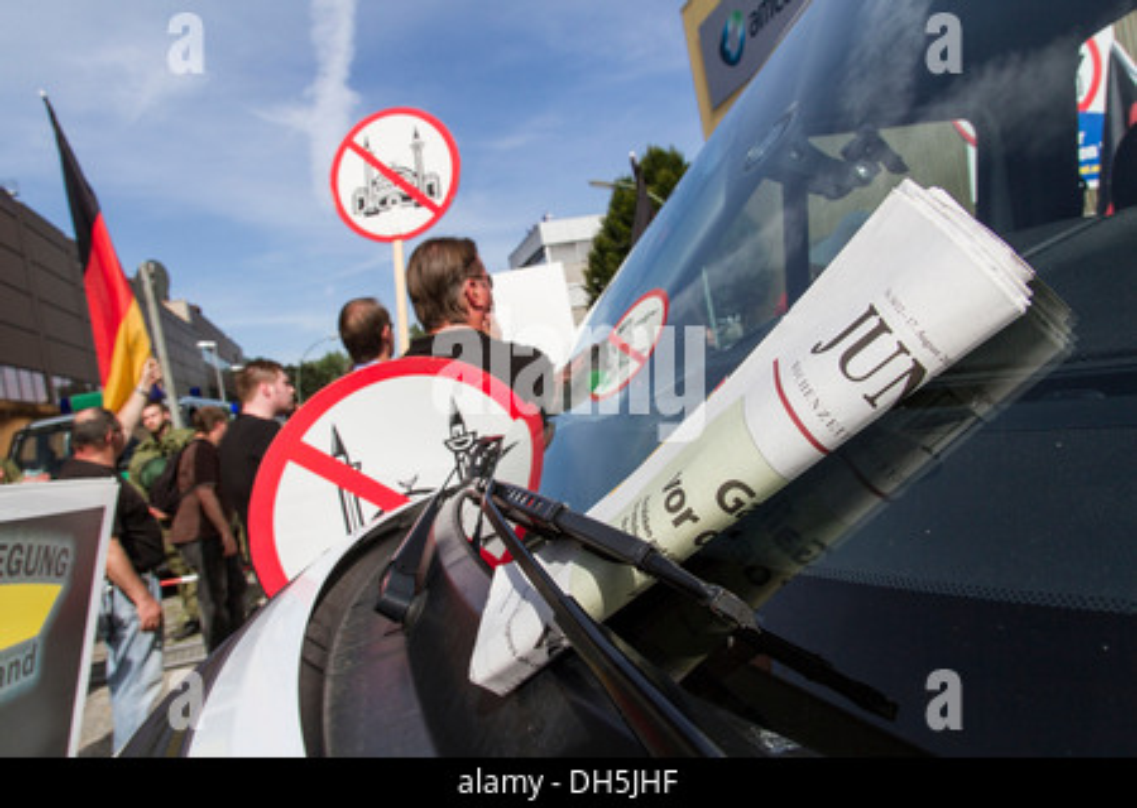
I'm about to grab the round sign with red slash at x=380, y=455. How wide is it?
(A) 1ft
(B) 2ft
(C) 5ft
(D) 3ft
(B) 2ft
Compute the norm of the vector from the round sign with red slash at x=380, y=455 to the german flag at x=104, y=286.
(A) 2ft
(B) 4ft
(C) 7ft
(C) 7ft
